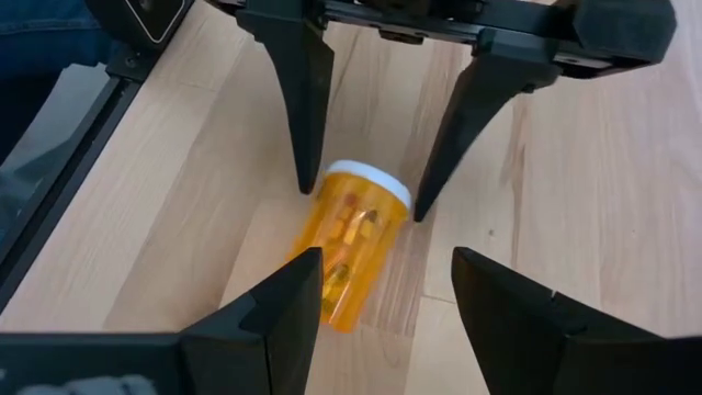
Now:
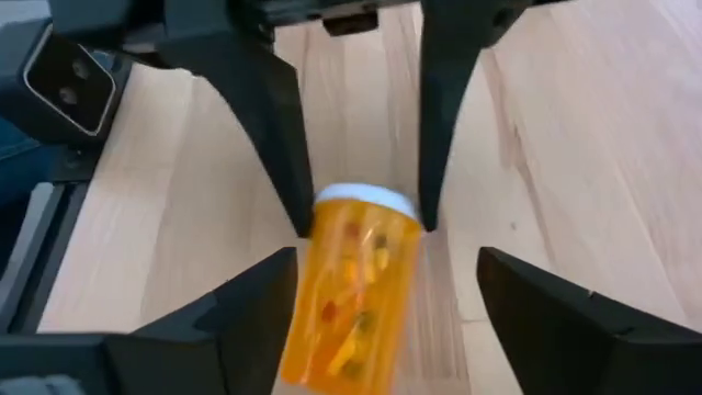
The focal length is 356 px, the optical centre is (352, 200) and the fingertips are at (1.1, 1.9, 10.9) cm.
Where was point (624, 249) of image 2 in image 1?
[575, 279]
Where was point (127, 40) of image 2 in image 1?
out of view
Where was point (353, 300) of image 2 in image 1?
[339, 253]
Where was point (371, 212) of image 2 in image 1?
[372, 190]
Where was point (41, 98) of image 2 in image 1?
[126, 0]
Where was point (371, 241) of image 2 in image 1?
[364, 213]
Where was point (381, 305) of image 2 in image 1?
[360, 264]
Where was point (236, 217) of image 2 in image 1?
[259, 160]
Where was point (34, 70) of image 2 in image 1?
out of view
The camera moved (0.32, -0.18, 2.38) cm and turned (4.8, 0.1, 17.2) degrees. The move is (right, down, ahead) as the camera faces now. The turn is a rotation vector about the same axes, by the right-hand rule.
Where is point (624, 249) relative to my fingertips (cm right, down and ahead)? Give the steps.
Same point in image 1: (575, 279)
Lens distortion: small
Corrected for the turn = (575, 279) rotated by (-4.8, -0.1, -17.2) degrees = (595, 239)
Shift in x = 595 - 624 = -29 px
Pixels from centre = 595 - 352 = 243 px
Depth = (focal length * move right - pixels from centre * move ahead) / shift = (356 * 0.32 - 243 * 2.38) / (-29) = (113.92 - 578.34) / (-29) = -464.42 / (-29) = 16.0 cm
Right of the camera: about 12.4 cm
Down from the camera: about 2.3 cm
From the fingertips = (right, down, depth) - fingertips = (12.4, 2.3, 16.0) - (1.1, 1.9, 10.9) = (11.3, 0.4, 5.1) cm
Would the fingertips close on that exact spot? no
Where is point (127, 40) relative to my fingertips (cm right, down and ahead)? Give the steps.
Same point in image 1: out of view, so can't triangulate
Depth: about 11.1 cm
Right of the camera = (x - centre x) * depth / focal length = (127 - 352) * 11.1 / 356 = -7.0 cm
Down from the camera = (y - centre y) * depth / focal length = (40 - 200) * 11.1 / 356 = -5.0 cm
From the fingertips = (right, down, depth) - fingertips = (-7.0, -5.0, 11.1) - (1.1, 1.9, 10.9) = (-8.1, -6.9, 0.2) cm
Would the fingertips close on that exact spot? no
